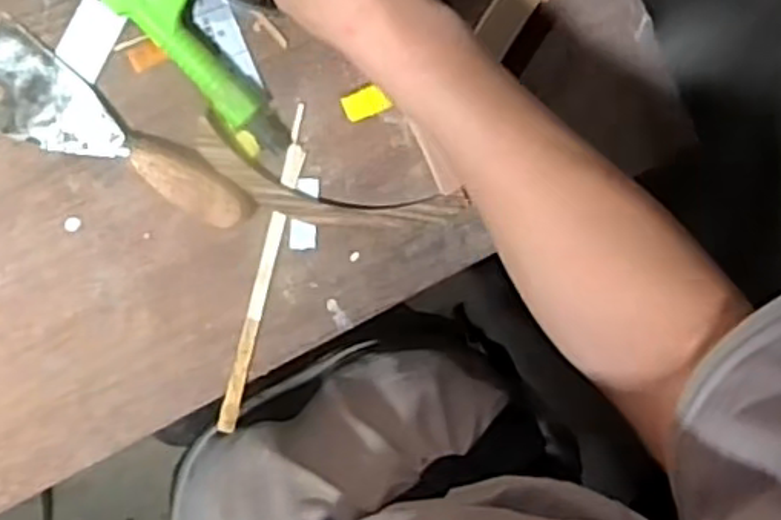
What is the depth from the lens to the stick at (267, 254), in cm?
55.6
